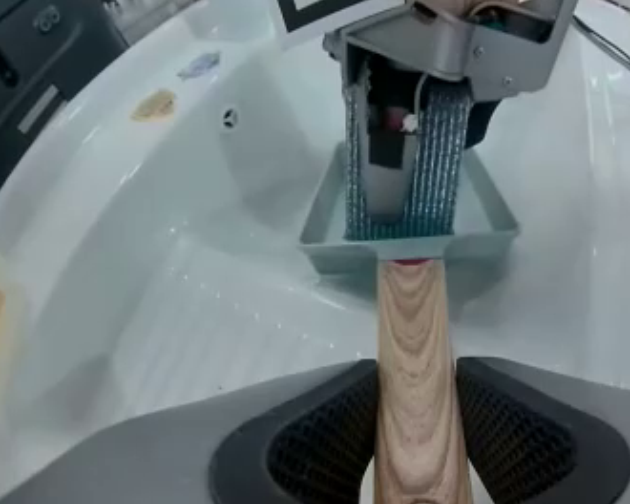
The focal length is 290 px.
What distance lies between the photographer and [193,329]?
0.629 ft

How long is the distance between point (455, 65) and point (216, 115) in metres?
0.203

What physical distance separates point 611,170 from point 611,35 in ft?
0.712

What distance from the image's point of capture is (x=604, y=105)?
0.137 m

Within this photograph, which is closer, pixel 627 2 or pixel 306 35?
pixel 306 35

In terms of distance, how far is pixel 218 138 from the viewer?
248 mm

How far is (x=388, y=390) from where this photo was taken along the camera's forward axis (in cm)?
10.4

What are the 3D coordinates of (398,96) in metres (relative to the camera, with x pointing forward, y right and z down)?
(0.135, 0.040, -0.082)

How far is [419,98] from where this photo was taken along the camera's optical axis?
0.429ft

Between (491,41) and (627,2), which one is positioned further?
(627,2)

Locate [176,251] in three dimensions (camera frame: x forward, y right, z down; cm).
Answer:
(22.9, -10.7, 0.1)

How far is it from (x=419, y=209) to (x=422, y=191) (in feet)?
0.041

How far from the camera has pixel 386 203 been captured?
177 millimetres

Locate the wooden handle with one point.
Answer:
(409, 325)

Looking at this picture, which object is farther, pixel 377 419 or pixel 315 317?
pixel 315 317

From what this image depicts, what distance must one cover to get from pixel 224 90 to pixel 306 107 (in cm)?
10.9

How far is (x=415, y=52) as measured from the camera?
102 mm

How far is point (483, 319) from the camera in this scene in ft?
0.485
